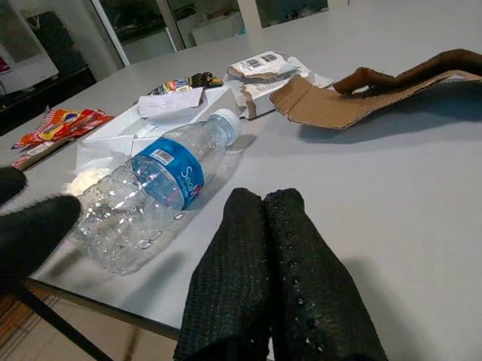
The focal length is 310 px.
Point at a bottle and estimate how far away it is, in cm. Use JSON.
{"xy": [124, 227], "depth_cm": 18.5}
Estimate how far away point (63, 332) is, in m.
0.748
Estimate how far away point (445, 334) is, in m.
0.111
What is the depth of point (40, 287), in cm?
22.4
